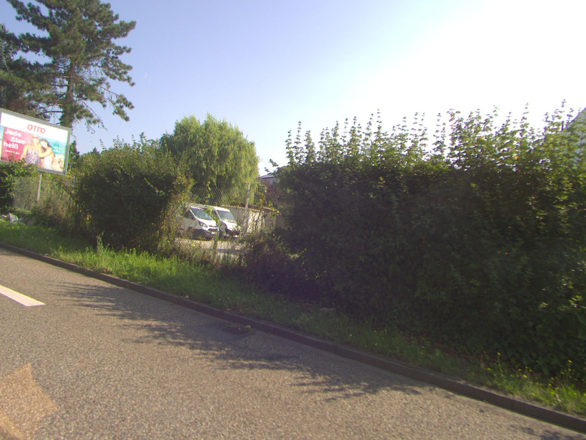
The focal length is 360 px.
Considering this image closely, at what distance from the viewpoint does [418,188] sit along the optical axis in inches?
226

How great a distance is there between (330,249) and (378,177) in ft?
4.76

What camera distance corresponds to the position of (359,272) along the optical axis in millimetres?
6088

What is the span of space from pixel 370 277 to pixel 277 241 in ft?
7.26

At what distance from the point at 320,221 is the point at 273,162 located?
1.37 metres

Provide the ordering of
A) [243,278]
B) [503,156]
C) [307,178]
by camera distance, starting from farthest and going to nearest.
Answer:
[243,278] → [307,178] → [503,156]

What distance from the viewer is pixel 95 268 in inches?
309

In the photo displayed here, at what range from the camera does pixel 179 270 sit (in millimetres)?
7673

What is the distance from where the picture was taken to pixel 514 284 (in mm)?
4865

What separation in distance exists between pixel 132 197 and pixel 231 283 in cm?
460

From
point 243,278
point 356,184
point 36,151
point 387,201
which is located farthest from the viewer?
point 36,151

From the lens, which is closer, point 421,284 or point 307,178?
point 421,284

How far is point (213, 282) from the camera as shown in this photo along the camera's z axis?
7.29 m

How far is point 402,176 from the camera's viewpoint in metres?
5.79

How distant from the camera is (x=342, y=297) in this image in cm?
631

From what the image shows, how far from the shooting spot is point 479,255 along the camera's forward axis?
16.7ft

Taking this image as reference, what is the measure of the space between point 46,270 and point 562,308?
29.6 feet

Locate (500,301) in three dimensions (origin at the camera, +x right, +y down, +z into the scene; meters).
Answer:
(2.71, 1.03, 4.76)

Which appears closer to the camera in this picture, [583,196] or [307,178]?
[583,196]

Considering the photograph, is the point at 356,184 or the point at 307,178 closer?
the point at 356,184

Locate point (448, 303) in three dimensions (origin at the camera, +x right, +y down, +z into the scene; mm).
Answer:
(2262, 1174, 5280)

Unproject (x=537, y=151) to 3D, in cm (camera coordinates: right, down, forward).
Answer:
(315, -84, 474)

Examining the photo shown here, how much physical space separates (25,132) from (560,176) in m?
24.4
